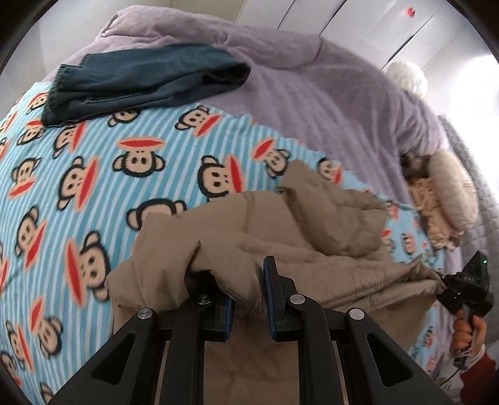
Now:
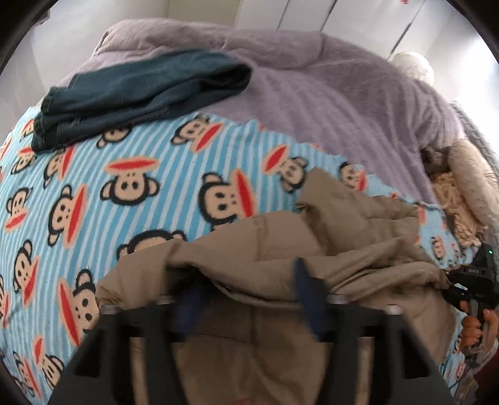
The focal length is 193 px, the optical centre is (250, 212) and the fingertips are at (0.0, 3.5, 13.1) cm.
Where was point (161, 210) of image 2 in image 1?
[166, 183]
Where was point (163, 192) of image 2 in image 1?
[168, 168]
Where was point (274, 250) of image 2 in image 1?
[258, 222]
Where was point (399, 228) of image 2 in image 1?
[366, 217]
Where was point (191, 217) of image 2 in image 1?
[191, 190]
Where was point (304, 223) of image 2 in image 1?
[284, 202]
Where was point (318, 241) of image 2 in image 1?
[294, 217]
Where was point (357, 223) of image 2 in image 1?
[328, 207]
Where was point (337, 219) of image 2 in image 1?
[310, 200]
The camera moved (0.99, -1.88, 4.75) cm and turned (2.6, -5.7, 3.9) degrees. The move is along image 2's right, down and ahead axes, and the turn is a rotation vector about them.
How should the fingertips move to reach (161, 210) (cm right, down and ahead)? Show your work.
Same point in image 1: (166, 183)
Lens distortion: small
Corrected for the turn = (166, 183) rotated by (-2.6, 5.7, -3.9) degrees = (187, 198)
Parallax in x = 187 − 161 = 26 px
Pixels from centre = 187 − 250 = -63 px
Depth = (focal length × move right − pixels from centre × move ahead) / parallax = (193 × 0.99 − (-63) × 4.75) / 26 = (191.07 − (-299.25)) / 26 = 490.32 / 26 = 18.9 cm
Right of the camera ≈ -9.4 cm
Down from the camera ≈ -0.2 cm
Offset = (right, down, depth) − fingertips = (-9.4, -0.2, 18.9) − (0.0, 3.5, 13.1) = (-9.4, -3.7, 5.8) cm
Between the fingers? no
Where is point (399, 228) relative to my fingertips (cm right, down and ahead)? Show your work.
Same point in image 1: (366, 217)
Lens distortion: too large to triangulate
Depth ≈ 22.5 cm
Right of the camera ≈ 22.3 cm
Down from the camera ≈ 2.4 cm
Offset = (right, down, depth) − fingertips = (22.3, 2.4, 22.5) − (0.0, 3.5, 13.1) = (22.3, -1.1, 9.4) cm
Between the fingers? no
